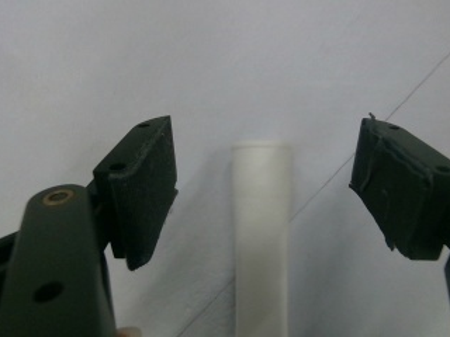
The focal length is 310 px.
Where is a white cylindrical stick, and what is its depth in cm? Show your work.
Position in the image: (263, 232)
Edges: (234, 238), (287, 238)
Size in the image = 287 - 234 = 53 px
True size ~ 2.0 cm
Depth = focal length * true size / size in the image = 310 * 2.0 / 53 = 11.7 cm
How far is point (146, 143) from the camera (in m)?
0.089
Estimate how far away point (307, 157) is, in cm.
13.7
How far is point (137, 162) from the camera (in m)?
0.080
